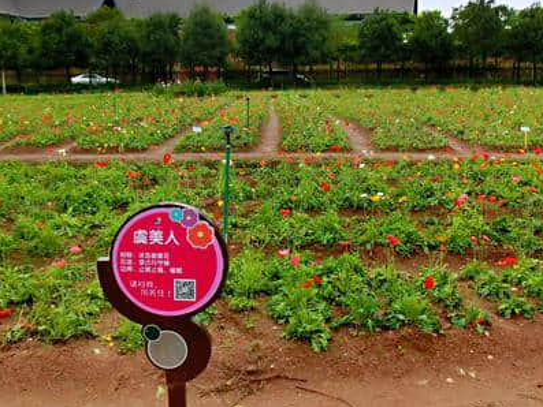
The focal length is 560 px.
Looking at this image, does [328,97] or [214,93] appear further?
[214,93]

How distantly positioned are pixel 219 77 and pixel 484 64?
1444 centimetres

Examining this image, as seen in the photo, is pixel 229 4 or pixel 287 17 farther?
pixel 229 4

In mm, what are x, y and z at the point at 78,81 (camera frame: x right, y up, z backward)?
(-12089, 7672, -33518)

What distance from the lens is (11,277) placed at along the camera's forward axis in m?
3.83

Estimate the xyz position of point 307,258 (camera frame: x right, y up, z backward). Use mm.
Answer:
(259, -412, -4266)

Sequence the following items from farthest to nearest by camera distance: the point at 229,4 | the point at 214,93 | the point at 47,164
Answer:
the point at 229,4 → the point at 214,93 → the point at 47,164

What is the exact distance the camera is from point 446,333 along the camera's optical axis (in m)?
3.49

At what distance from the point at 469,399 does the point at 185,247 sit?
1829 mm

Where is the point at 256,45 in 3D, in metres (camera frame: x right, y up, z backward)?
(-0.81, 8.42, -29.21)

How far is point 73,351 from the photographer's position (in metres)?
3.21

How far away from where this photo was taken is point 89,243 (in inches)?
188

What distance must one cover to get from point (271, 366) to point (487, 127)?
8.75 m

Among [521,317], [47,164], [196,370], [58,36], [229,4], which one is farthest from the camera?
[229,4]

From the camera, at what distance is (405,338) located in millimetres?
3425

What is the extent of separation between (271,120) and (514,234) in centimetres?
883

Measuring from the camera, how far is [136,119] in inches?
498

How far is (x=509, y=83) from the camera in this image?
27.1 m

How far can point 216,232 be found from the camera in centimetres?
211

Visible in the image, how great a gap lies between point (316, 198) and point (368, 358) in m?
2.59

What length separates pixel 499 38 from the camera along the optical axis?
28.1 metres

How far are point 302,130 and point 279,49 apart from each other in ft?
65.1

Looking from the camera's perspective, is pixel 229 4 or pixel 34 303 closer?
pixel 34 303
